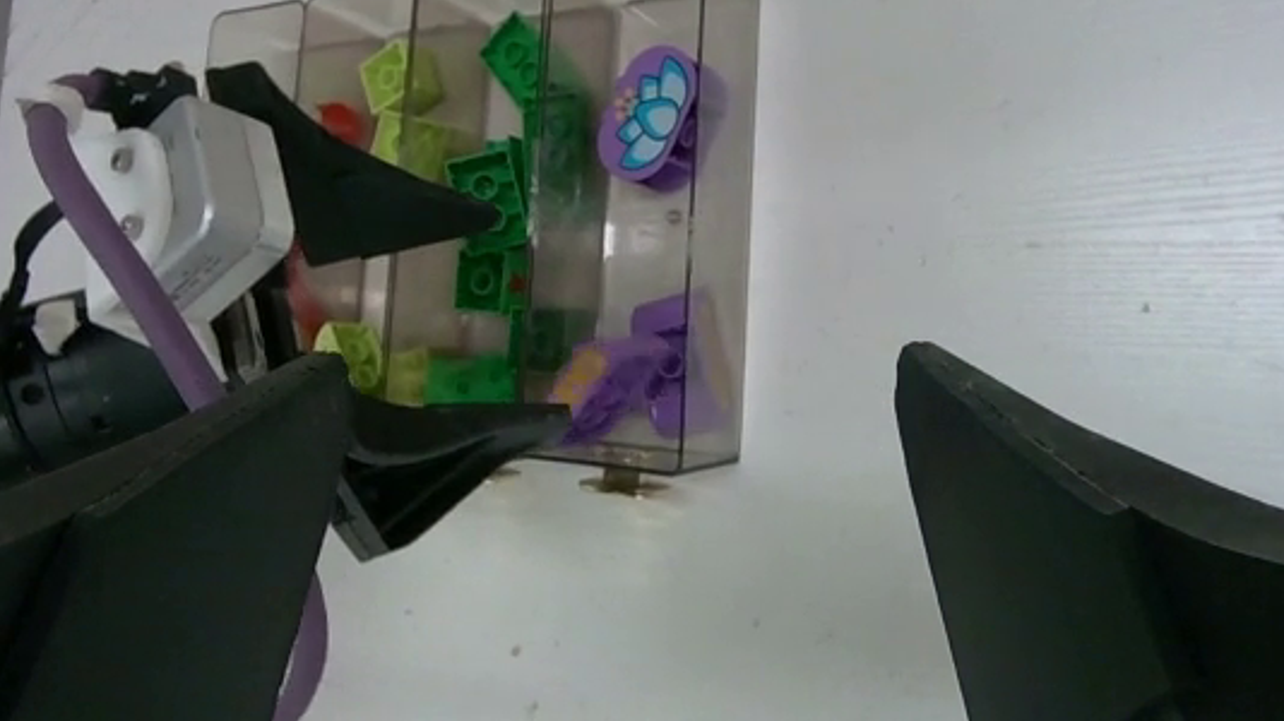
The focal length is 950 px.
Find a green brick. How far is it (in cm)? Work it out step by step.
Position in the image: (390, 85)
Edges: (401, 39), (401, 106)
Span in pixels = 106 - 39 = 67 px
Real span ≈ 3.8 cm
Distance from the camera = focal length × real span / span in pixels = 950 × 3.8 / 67 = 53.9 cm
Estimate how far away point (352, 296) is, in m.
0.534
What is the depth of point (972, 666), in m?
0.116
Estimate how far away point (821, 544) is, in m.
0.398
